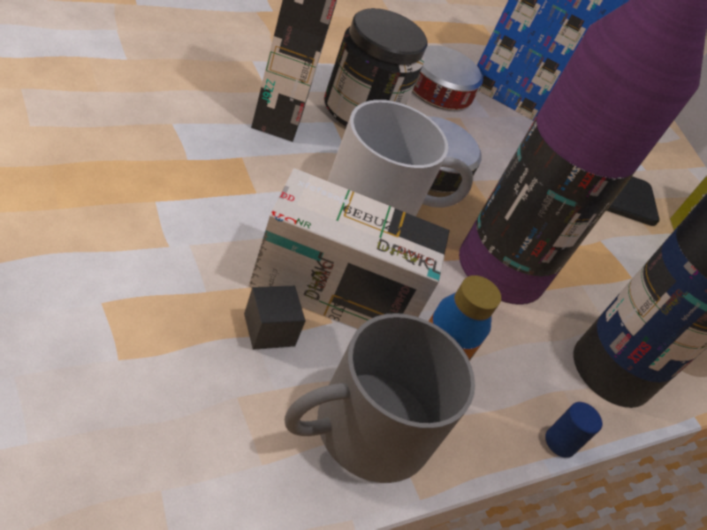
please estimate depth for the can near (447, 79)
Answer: 0.818 metres.
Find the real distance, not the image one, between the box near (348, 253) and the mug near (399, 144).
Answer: 0.201 metres.
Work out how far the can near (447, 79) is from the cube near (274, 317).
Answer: 0.416 metres.
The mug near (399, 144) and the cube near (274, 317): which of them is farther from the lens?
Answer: The mug.
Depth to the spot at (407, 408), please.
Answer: 0.542 metres.
